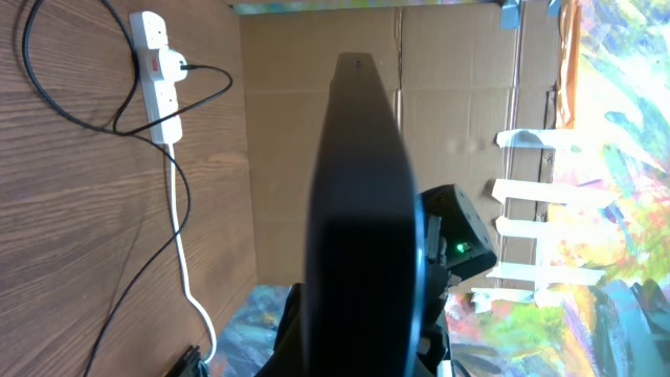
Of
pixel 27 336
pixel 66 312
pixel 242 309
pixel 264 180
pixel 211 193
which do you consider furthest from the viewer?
pixel 242 309

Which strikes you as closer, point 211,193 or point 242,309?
point 211,193

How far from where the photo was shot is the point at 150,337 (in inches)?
22.25

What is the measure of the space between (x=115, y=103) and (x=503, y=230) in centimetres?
98.1

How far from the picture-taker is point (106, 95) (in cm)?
47.1

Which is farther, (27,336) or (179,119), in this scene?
(179,119)

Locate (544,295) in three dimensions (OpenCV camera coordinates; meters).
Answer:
(0.631, 0.322, 1.018)

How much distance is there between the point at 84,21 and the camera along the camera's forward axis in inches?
17.17

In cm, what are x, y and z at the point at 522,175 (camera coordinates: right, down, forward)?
(52.5, -3.9, 95.1)

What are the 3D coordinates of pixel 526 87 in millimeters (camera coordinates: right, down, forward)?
(508, -272, 903)

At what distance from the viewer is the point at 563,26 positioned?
34.05 inches

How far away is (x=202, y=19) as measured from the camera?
0.738 metres

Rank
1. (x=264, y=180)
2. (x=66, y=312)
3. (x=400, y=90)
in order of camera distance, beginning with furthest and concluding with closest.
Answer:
(x=264, y=180)
(x=400, y=90)
(x=66, y=312)

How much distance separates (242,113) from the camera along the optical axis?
96.4cm

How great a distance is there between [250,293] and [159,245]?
582mm

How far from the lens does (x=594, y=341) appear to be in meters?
1.031

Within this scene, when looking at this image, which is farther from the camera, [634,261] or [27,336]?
[634,261]

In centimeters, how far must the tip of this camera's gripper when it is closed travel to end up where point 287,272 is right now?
103.6

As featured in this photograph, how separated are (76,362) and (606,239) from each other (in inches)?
48.48

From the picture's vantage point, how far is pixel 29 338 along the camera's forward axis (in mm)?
368

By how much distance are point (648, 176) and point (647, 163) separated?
36mm

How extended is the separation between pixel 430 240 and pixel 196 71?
0.658m

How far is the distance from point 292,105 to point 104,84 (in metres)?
0.555

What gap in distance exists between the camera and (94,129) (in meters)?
0.451

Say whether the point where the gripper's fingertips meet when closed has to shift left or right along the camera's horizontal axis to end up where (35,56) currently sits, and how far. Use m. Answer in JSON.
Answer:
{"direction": "left", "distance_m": 0.332}

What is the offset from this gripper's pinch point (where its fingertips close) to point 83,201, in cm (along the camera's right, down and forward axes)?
(-32.5, -1.8, 33.9)

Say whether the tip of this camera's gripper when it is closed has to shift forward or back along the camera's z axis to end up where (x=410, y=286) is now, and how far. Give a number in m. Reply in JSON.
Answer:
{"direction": "back", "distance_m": 0.045}
